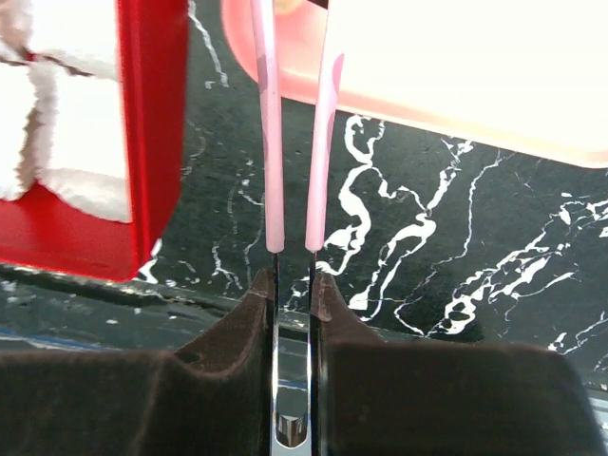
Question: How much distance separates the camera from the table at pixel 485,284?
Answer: 11.1 inches.

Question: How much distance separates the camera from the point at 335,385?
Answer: 1.3 inches.

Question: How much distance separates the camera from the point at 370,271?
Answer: 11.0 inches.

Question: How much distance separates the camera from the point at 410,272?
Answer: 10.9 inches.

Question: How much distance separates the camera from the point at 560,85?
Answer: 7.5 inches.

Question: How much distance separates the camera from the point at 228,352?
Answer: 3.0 inches.

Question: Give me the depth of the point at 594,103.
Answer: 7.7 inches.

